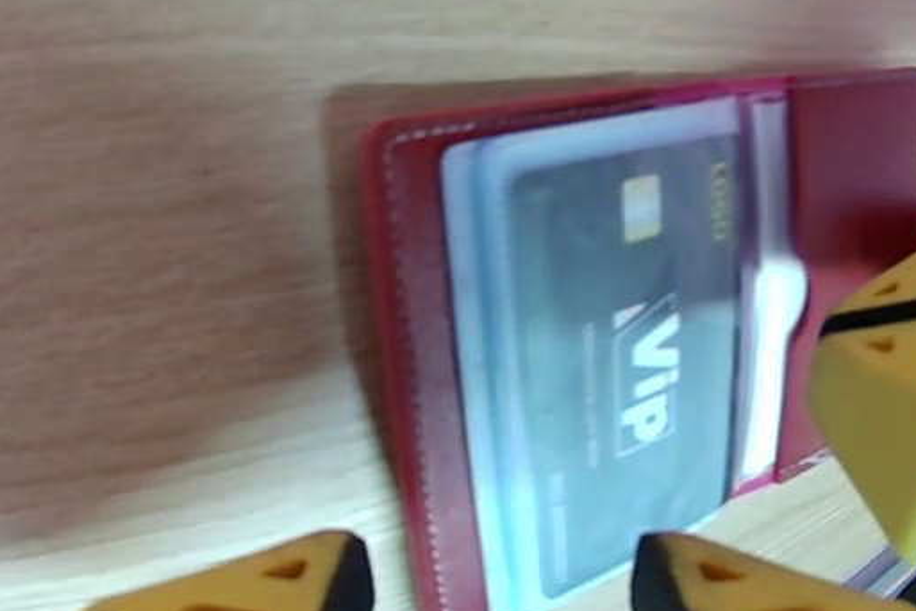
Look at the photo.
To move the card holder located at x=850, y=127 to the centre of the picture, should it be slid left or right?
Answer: left
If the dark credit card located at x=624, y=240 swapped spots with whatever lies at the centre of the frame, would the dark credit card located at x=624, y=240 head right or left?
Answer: left
